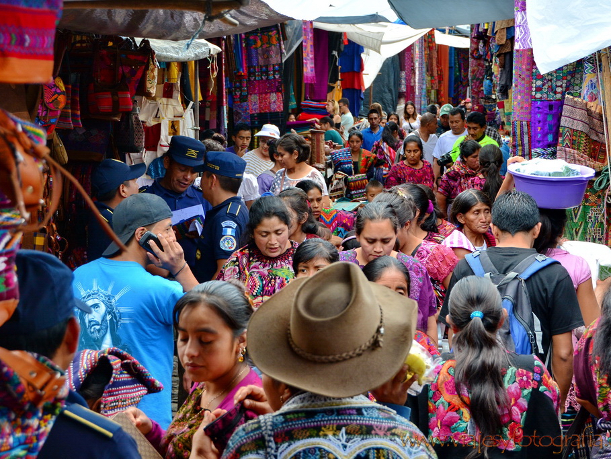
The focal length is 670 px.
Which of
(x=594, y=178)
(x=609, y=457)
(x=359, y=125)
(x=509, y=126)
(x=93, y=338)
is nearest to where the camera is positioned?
(x=609, y=457)

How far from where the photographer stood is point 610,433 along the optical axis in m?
2.58

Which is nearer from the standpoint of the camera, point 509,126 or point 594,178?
point 594,178

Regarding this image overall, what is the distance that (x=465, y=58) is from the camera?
17.9m

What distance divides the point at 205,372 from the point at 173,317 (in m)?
0.82

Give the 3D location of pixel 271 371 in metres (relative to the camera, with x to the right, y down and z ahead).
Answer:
(-0.08, 0.35, 1.65)

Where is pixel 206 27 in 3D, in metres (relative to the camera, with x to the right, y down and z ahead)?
(-0.70, -1.42, 4.77)

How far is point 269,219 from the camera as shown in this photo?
404 centimetres

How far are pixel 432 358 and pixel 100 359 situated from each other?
1437mm

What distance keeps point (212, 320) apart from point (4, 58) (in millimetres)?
1421

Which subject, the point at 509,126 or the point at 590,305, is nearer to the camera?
the point at 590,305

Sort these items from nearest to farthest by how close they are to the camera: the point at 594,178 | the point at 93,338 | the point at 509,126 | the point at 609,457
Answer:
the point at 609,457 → the point at 93,338 → the point at 594,178 → the point at 509,126

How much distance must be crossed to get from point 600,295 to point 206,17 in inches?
104

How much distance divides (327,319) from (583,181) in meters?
2.90

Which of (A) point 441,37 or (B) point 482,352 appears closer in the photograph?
(B) point 482,352

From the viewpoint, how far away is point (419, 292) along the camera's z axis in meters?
3.80

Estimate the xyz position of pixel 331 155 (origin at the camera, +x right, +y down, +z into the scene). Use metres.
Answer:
(0.42, -1.22, 11.13)

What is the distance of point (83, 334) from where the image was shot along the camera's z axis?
10.1 feet

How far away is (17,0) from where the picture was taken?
109 cm

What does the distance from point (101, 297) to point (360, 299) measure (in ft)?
6.05

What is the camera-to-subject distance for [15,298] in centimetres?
116

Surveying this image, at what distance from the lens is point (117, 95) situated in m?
4.94

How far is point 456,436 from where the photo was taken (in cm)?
264
